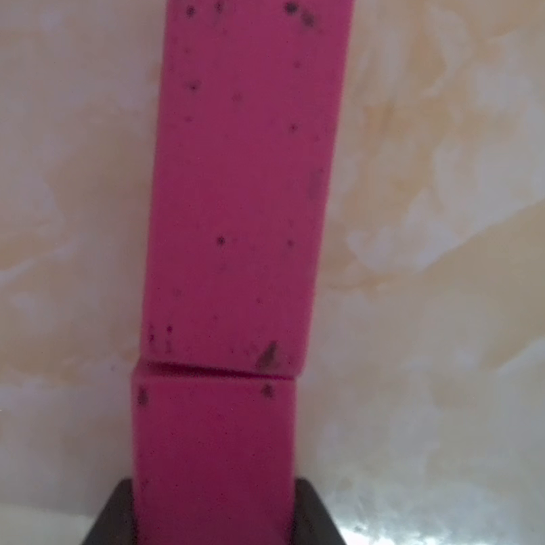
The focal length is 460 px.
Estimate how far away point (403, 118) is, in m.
0.084
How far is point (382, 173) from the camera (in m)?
0.085
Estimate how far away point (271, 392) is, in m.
0.075
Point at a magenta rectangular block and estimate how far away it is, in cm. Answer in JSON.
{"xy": [211, 424], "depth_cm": 7.6}
